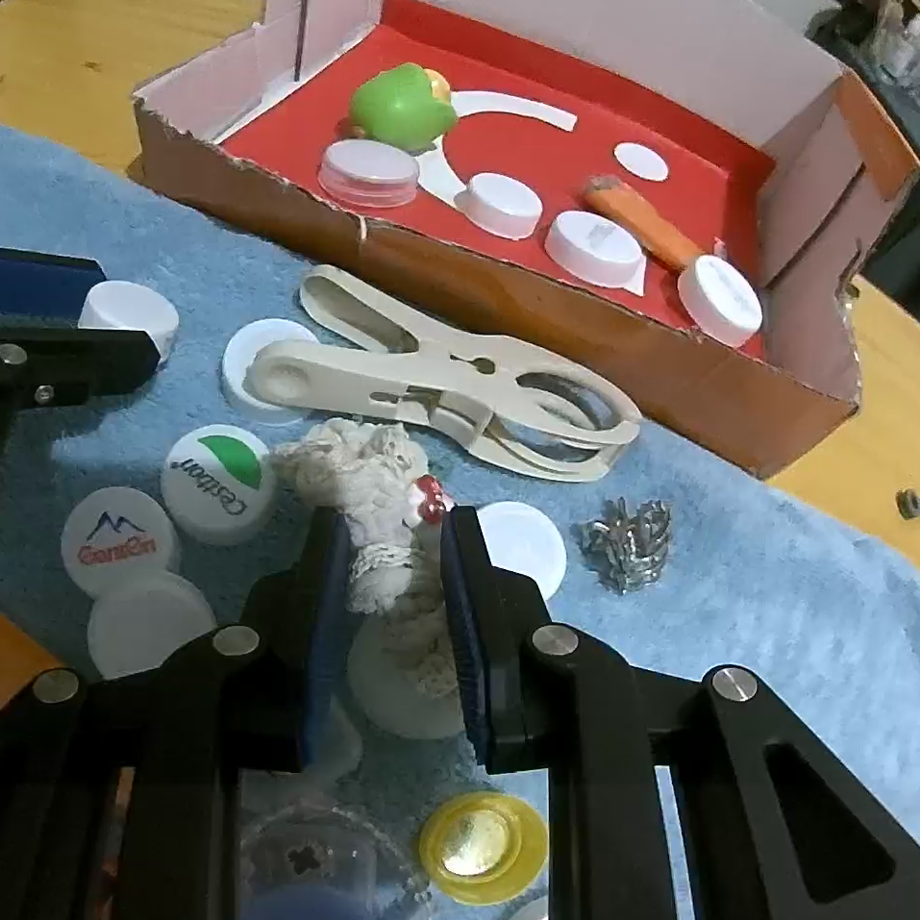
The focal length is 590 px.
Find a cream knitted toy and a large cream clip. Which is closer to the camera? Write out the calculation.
Cream knitted toy: pixel (371, 498), depth ≈ 12.3 cm
Large cream clip: pixel (453, 378), depth ≈ 16.2 cm
Compare the depths: 12.3 < 16.2
Closer: cream knitted toy
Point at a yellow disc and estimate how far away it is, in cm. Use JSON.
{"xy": [482, 834], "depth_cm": 11.1}
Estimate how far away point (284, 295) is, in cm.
19.5
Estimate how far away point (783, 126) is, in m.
0.259
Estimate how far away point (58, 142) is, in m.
0.241
